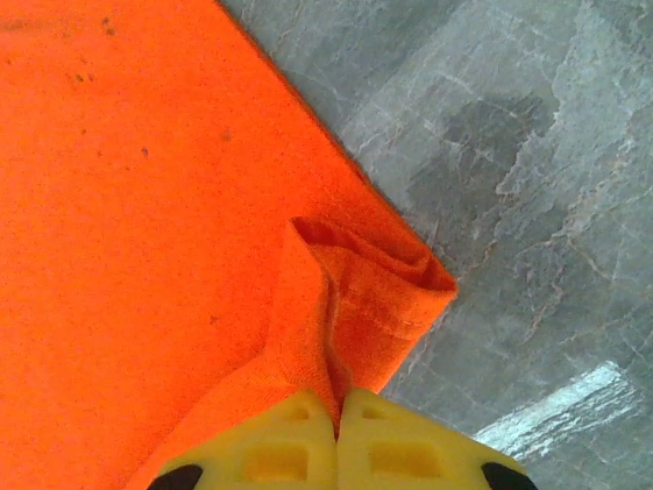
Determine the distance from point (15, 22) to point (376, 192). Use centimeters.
Looks like 15.5cm.
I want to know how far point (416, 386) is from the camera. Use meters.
Close to 0.159m.
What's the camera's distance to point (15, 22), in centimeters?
It's 17.7cm away.
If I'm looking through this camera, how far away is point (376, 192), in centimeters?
14.8cm or so.
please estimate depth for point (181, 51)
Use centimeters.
It's roughly 15.8cm from the lens.
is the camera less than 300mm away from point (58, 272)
yep
